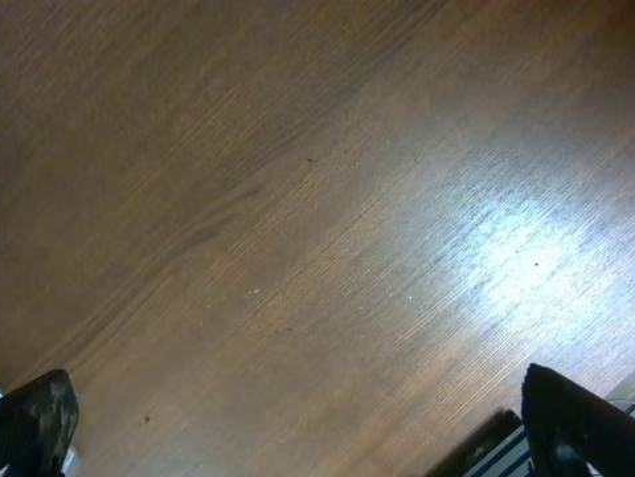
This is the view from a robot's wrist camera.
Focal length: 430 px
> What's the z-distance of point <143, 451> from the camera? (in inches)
14.8 in
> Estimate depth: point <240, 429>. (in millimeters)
386 mm
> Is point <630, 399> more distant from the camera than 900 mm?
No
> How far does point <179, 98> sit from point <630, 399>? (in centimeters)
50.8 cm
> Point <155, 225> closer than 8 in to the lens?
No
